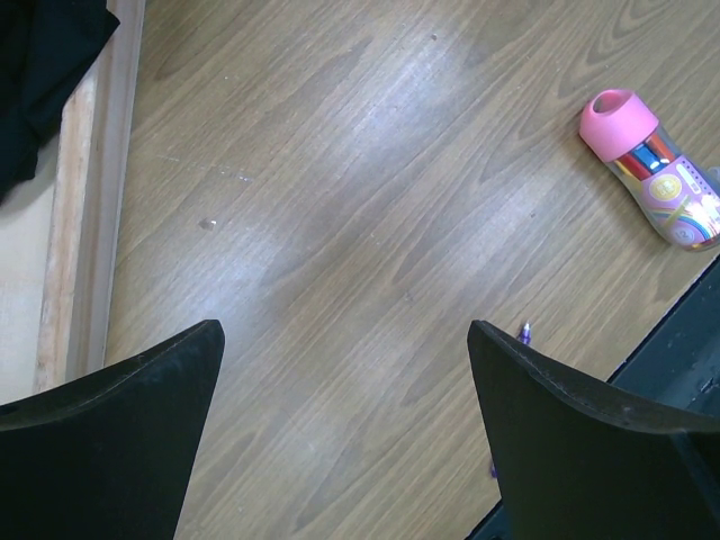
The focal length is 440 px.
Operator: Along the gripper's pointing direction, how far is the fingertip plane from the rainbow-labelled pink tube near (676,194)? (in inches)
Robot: Something like 6.2 inches.
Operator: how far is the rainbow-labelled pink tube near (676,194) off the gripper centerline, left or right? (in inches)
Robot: About 8.9 inches to the right.
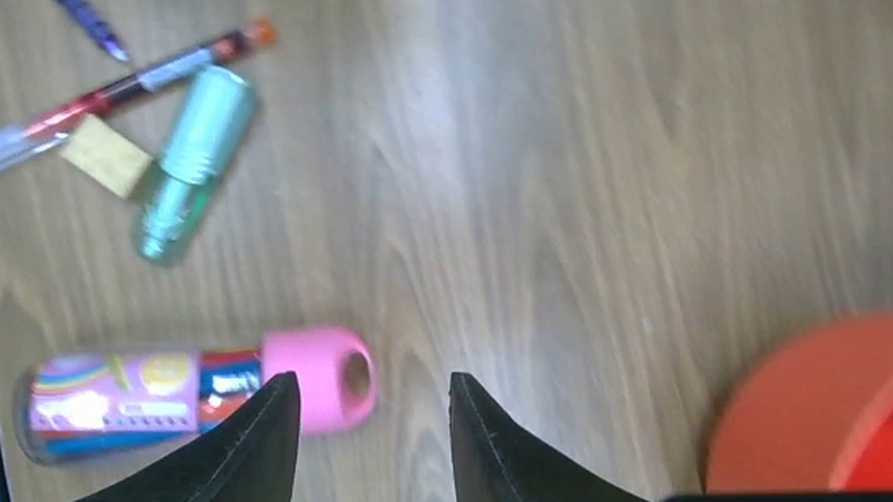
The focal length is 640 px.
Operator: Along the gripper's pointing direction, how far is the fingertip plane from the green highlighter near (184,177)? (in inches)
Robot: Something like 5.1 inches.
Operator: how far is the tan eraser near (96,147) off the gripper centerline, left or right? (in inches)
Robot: About 4.7 inches to the left.
